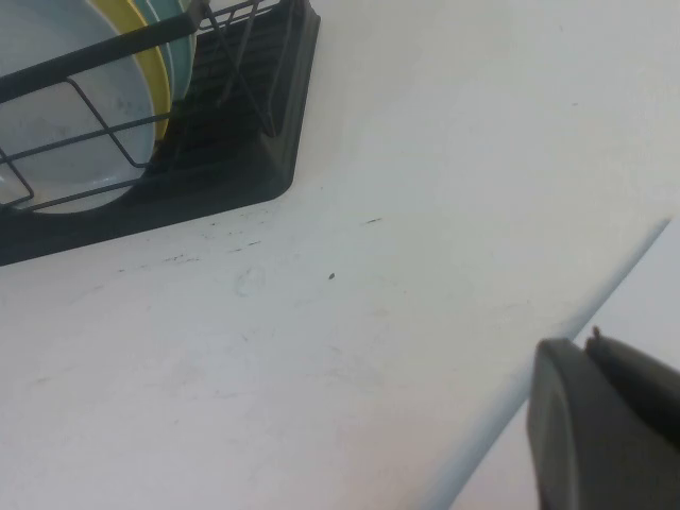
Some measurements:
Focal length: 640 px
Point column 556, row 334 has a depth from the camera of 28.2 cm.
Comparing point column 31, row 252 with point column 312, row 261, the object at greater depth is point column 31, row 252.
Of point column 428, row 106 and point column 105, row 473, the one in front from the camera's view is point column 105, row 473.
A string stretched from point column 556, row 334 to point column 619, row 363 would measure 18.8 cm.
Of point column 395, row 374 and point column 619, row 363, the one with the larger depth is point column 395, row 374.
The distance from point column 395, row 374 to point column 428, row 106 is 23.3 cm.
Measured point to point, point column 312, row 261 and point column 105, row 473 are 15.6 cm apart.
